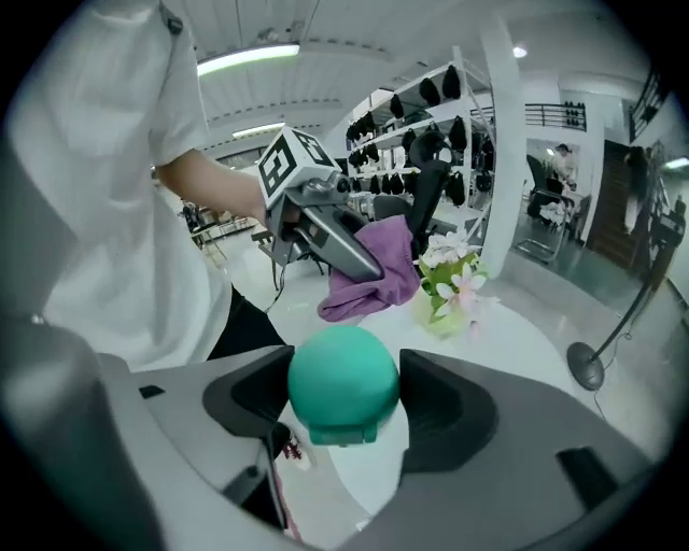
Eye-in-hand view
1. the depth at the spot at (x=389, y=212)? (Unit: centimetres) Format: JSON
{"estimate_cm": 127.1}
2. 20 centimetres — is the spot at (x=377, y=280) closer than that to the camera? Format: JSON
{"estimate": true}
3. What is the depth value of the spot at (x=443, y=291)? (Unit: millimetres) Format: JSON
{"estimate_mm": 252}
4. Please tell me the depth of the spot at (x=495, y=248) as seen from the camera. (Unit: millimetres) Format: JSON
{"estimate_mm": 1339}
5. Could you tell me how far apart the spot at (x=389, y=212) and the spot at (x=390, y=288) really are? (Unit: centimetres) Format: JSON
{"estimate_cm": 126.5}
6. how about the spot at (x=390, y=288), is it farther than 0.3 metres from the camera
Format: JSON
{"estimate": false}
